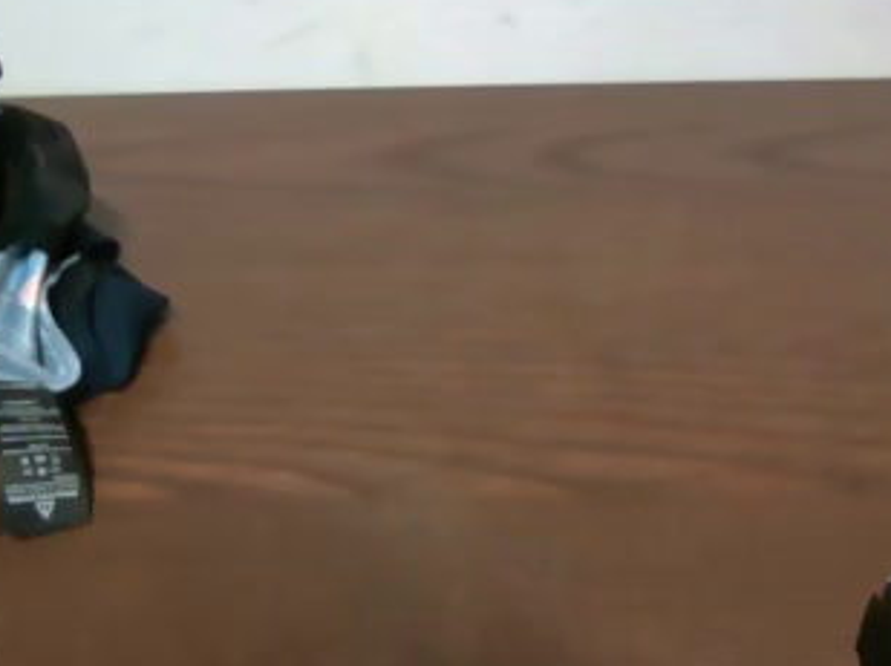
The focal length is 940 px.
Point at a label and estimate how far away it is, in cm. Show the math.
Position in the image: (44, 471)
Edge pixels: (22, 391), (50, 532)
Span in pixels = √((50 - 22)² + (532 - 391)²) = 144 px
True span ≈ 4.8 cm
Depth = focal length · true span / span in pixels = 940 · 4.8 / 144 = 31.3 cm
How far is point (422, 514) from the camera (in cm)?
30.9
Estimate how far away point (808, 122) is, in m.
0.544
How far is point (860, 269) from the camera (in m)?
0.419
